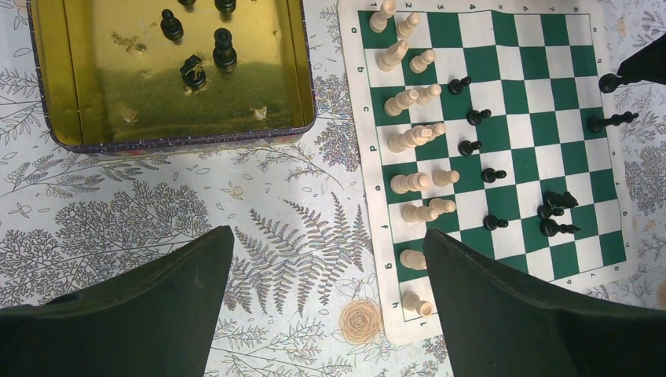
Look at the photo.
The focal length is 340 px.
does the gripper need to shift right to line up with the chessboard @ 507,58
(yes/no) Yes
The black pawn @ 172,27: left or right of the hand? Left
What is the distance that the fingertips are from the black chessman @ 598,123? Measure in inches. 15.6 inches
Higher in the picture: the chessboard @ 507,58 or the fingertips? The chessboard @ 507,58
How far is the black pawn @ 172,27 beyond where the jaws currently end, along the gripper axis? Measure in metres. 0.183 metres
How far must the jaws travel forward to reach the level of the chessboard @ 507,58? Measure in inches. 10.3 inches
